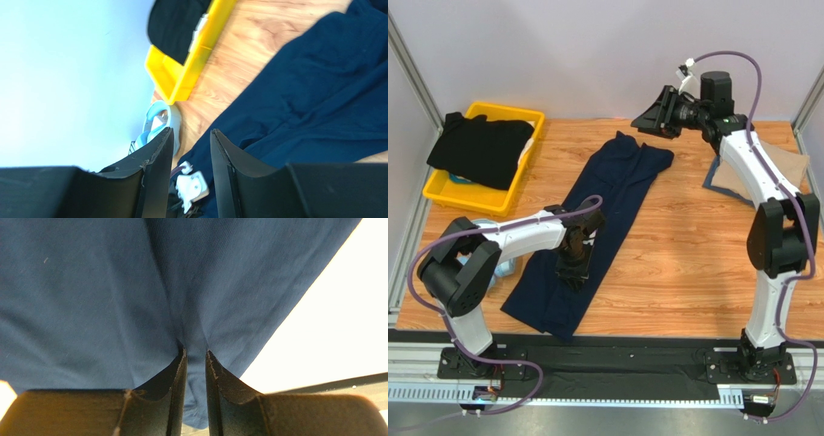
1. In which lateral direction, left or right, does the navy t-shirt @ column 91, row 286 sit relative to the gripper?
left
